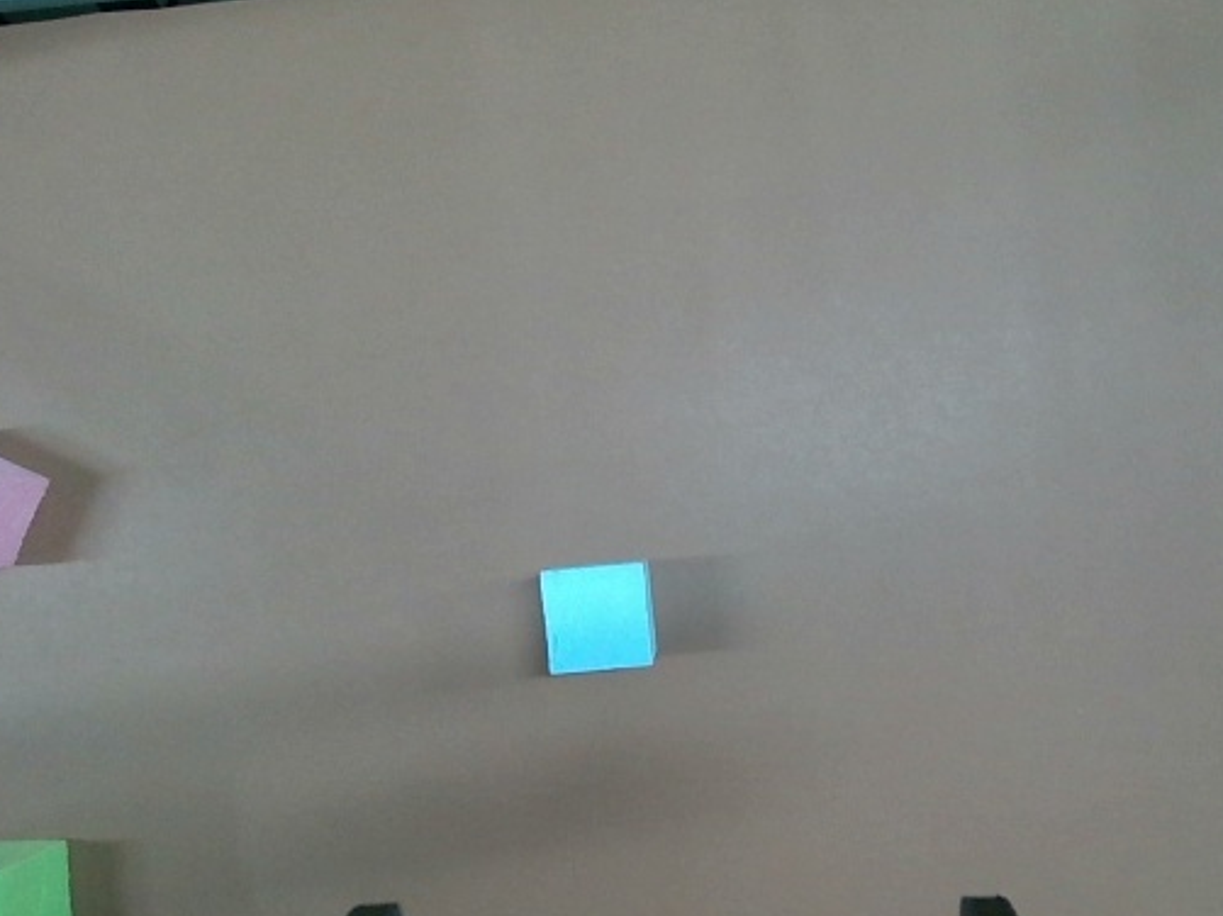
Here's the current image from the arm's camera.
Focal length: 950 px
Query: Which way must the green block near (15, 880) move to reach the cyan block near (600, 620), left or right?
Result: right
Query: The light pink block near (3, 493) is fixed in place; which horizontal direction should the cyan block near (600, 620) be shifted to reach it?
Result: left
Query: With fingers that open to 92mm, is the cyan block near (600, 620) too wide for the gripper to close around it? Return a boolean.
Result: false
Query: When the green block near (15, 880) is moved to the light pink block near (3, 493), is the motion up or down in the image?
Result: up
